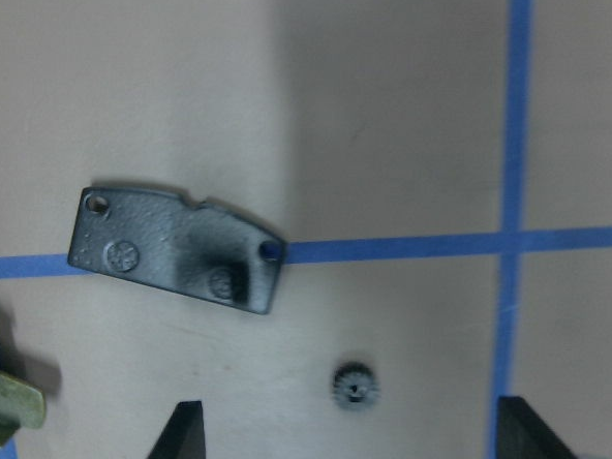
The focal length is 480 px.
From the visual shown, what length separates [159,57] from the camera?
0.656 feet

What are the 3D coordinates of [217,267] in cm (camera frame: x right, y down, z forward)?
(-3.8, 1.6, 20.7)

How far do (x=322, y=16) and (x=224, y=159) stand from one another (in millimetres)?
72

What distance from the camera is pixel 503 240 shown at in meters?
0.219

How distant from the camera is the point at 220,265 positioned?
0.207 m

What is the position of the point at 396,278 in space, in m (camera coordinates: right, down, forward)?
(0.042, 0.023, 0.221)

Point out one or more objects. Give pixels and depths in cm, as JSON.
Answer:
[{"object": "flat black plate", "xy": [178, 248], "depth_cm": 20.6}]

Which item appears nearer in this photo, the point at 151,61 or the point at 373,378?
the point at 151,61

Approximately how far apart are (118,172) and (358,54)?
11.4cm

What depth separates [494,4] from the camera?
7.86 inches

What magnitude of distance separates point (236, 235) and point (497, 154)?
120 mm

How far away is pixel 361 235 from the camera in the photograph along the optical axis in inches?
8.53

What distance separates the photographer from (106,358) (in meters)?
0.224

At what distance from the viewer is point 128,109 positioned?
20.4 centimetres

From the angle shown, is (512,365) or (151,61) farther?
(512,365)

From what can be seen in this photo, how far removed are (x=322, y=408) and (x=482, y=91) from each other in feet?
0.538

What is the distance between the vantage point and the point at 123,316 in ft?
0.723
